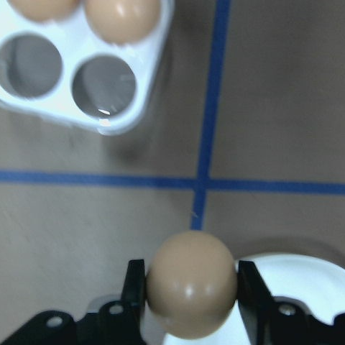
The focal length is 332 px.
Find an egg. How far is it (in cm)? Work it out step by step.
Position in the image: (192, 284)
Opposite edges: (147, 284), (235, 284)
Size in the image = 235 - 147 = 88 px
Physical size: about 3.7 cm
Distance = focal length * physical size / size in the image = 332 * 3.7 / 88 = 14.0 cm
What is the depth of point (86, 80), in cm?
22.6
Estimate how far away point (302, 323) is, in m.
0.101
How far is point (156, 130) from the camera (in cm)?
24.2
